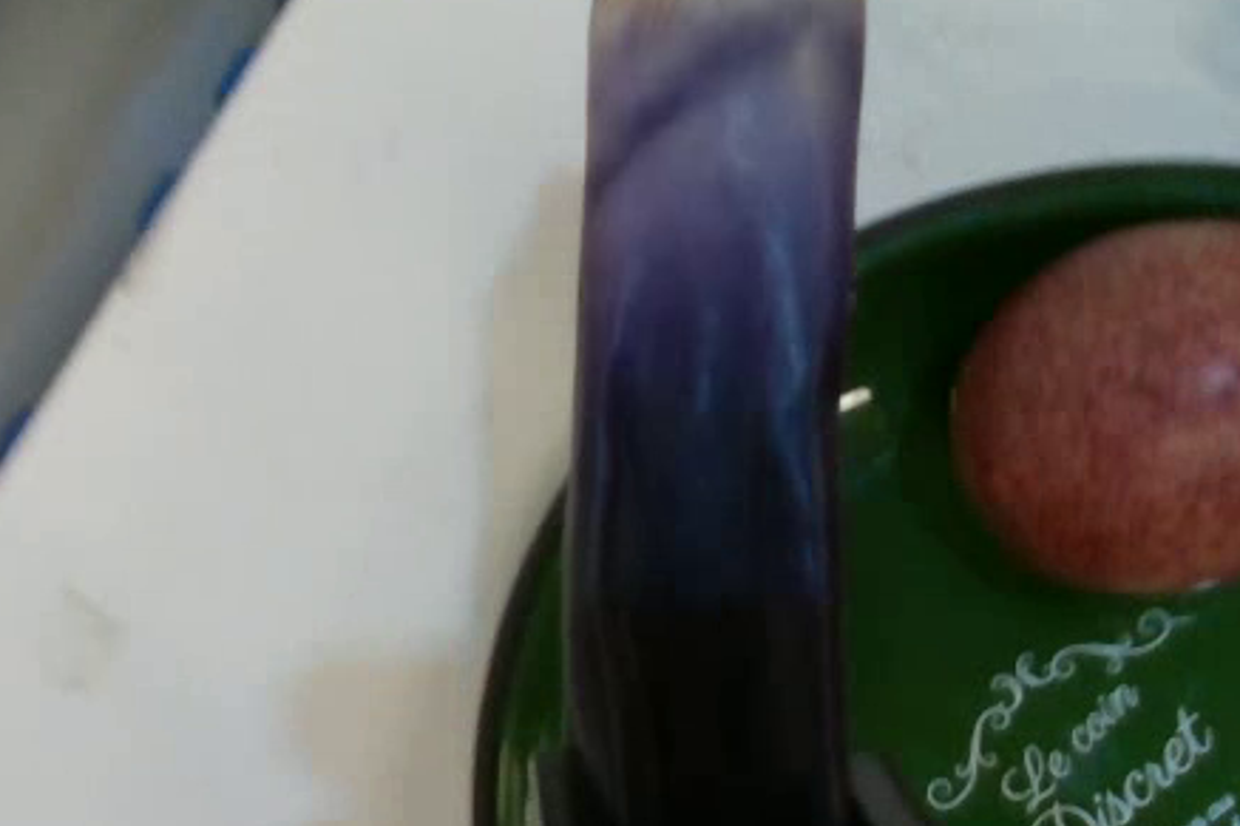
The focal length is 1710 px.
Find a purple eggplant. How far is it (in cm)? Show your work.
Pixel: (727, 15)
Endpoints: (571, 483), (835, 489)
Span in the image = sqrt((835 - 571)^2 + (489 - 483)^2) = 264 px
Actual span: about 2.4 cm
Depth = focal length * actual span / span in the image = 1710 * 2.4 / 264 = 15.5 cm
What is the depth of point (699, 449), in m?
0.156
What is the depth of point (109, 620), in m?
0.382
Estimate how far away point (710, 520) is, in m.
0.156
